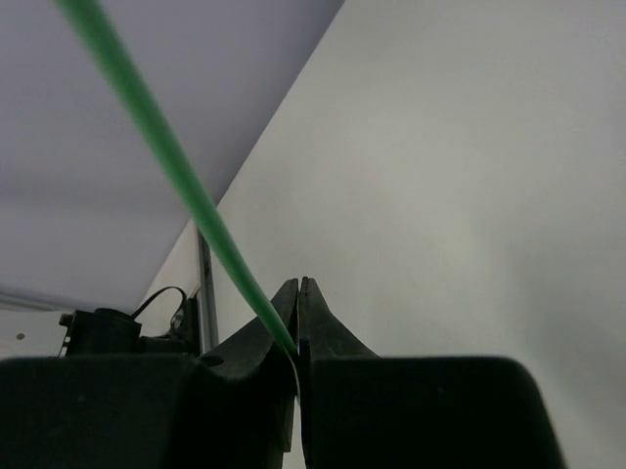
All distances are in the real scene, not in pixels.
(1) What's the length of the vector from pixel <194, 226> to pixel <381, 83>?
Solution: 17.0 inches
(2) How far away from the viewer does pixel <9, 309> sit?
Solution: 26.8 inches
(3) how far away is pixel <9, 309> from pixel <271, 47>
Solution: 25.2 inches
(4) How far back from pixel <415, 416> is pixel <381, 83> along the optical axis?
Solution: 12.3 inches
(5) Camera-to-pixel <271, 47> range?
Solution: 21.6 inches
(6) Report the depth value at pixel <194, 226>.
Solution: 26.1 inches
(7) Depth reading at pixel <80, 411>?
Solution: 1.2 inches
